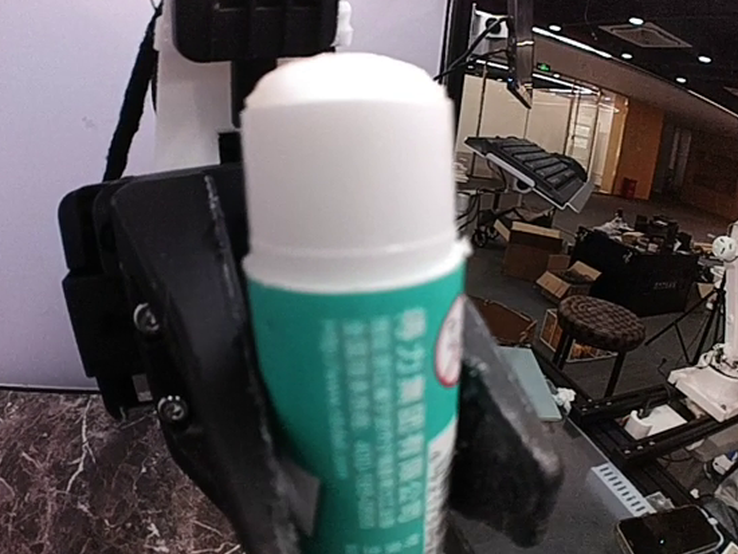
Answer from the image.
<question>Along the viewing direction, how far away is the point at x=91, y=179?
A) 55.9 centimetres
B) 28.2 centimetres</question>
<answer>A</answer>
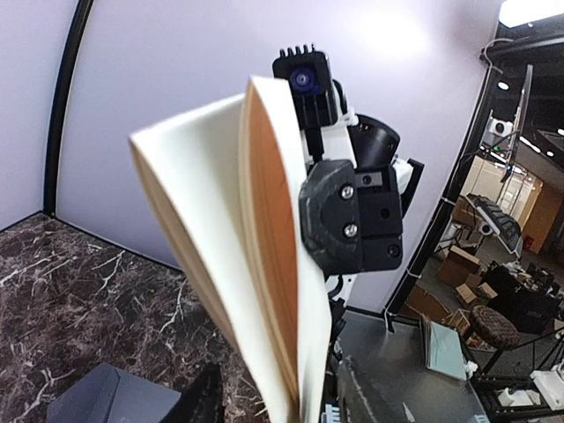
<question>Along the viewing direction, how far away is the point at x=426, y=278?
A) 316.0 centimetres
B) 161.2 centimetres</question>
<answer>A</answer>
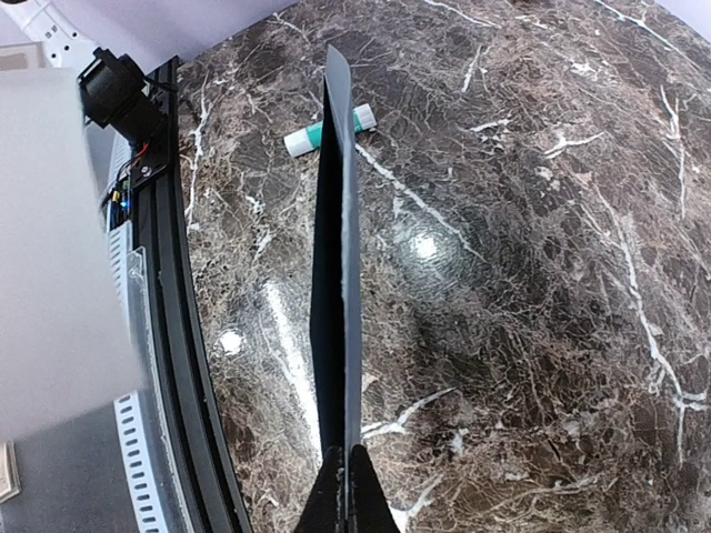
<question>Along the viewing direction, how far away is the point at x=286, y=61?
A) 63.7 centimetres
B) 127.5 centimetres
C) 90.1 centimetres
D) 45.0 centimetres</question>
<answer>D</answer>
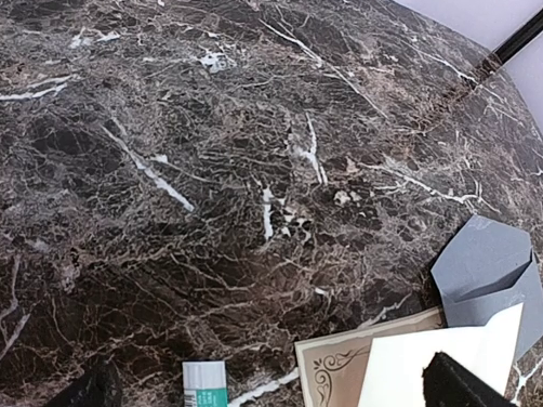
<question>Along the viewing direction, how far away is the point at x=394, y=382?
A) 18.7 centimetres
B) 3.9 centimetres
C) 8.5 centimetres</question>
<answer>A</answer>
